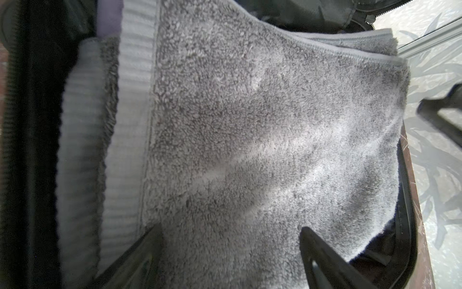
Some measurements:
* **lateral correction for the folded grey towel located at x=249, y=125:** 0.6 in to the right
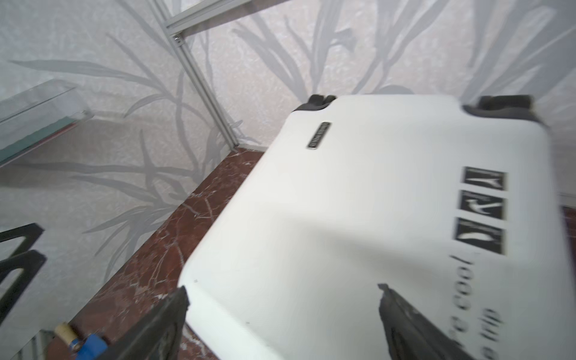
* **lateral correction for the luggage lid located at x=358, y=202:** 3.1 in to the right
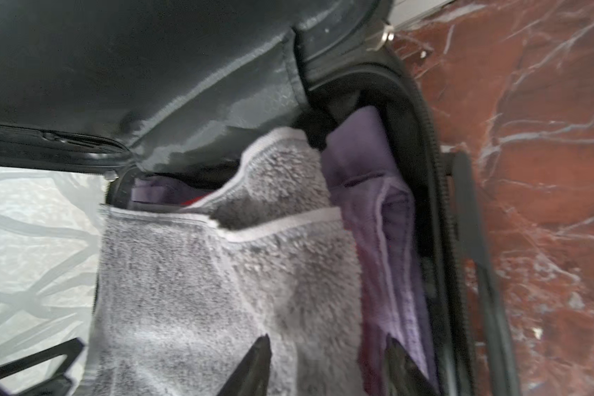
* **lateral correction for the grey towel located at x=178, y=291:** 4.2 in to the left
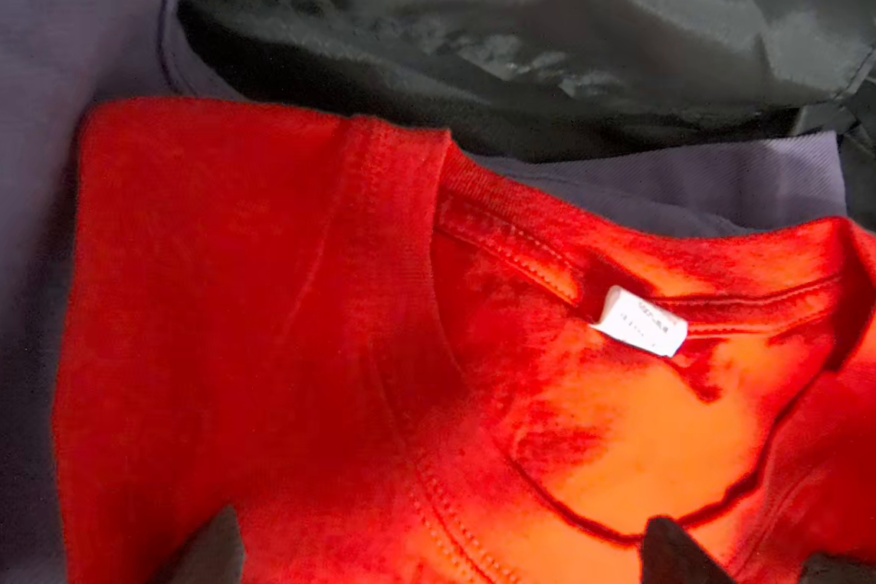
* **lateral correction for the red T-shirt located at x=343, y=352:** 0.8 in to the left
